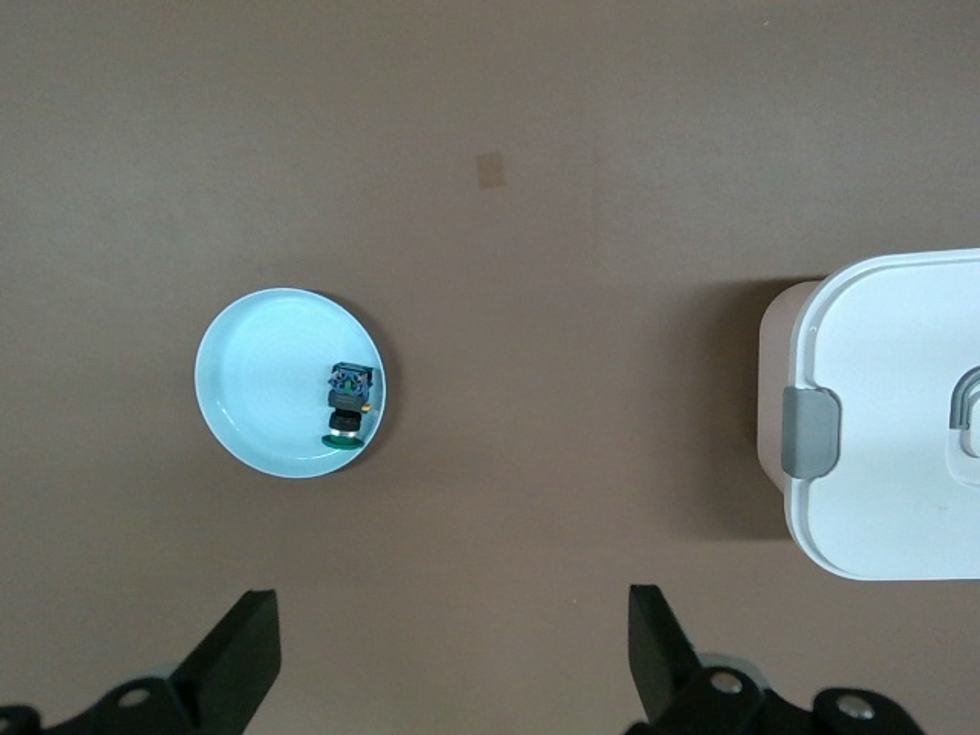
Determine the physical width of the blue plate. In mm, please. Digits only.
181

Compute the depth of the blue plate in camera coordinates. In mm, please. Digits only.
571

